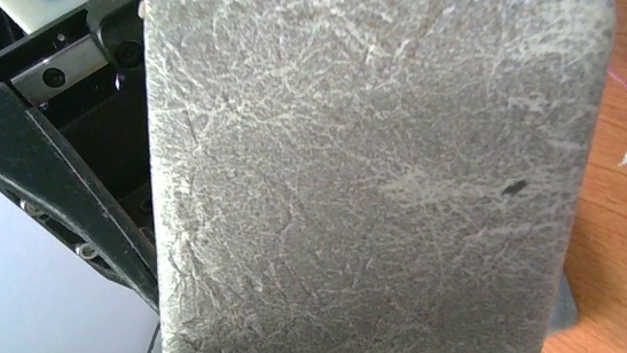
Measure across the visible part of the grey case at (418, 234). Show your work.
Actual size ≈ 6.6 cm
Opposite edges: (156, 234), (569, 234)
Apparent size = 569 - 156 = 413 px
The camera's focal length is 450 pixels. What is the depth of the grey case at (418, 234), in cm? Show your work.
Depth = focal length * actual size / apparent size = 450 * 6.6 / 413 = 7.2 cm
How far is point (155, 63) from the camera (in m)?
0.065
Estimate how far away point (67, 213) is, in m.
0.105
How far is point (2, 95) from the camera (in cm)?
11.0
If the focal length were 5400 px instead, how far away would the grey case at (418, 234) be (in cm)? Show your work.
Depth = focal length * actual size / apparent size = 5400 * 6.6 / 413 = 86.3 cm
